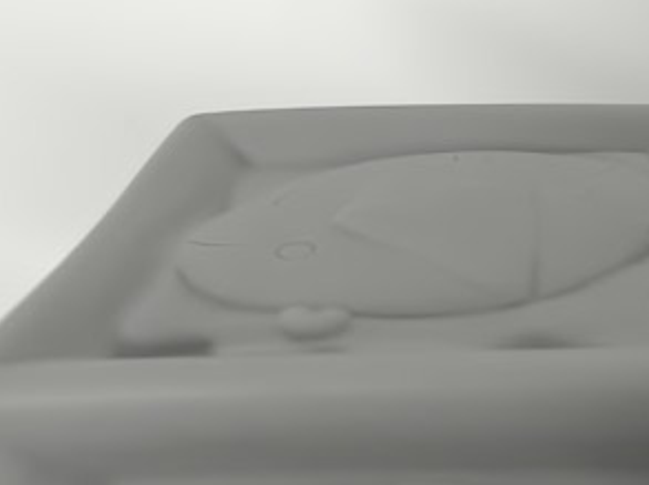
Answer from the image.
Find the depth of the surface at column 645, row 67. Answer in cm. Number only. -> 20.9
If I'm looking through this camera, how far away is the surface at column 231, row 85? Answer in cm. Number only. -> 22.0
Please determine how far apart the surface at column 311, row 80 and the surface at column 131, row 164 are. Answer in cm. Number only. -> 4.0
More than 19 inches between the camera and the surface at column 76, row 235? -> No
